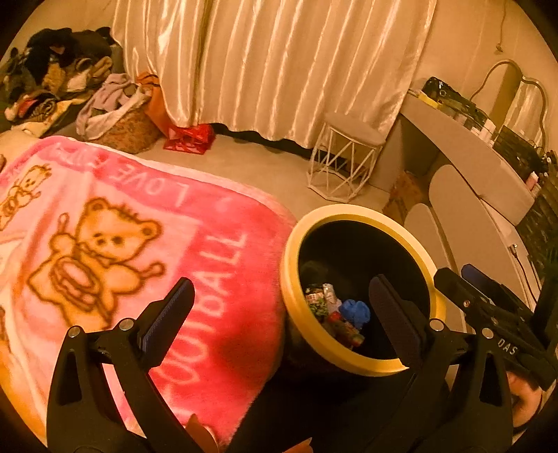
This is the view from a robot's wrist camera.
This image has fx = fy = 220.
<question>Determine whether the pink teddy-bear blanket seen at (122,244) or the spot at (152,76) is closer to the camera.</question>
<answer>The pink teddy-bear blanket seen at (122,244)</answer>
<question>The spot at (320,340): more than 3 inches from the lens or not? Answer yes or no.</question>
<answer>Yes</answer>
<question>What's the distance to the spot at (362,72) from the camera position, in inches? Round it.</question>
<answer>38 inches</answer>
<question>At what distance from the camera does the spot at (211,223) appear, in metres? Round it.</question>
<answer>0.29 metres</answer>
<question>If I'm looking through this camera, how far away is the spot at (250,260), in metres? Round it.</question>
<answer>0.27 metres</answer>
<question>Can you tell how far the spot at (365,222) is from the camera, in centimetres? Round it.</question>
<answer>35 centimetres</answer>
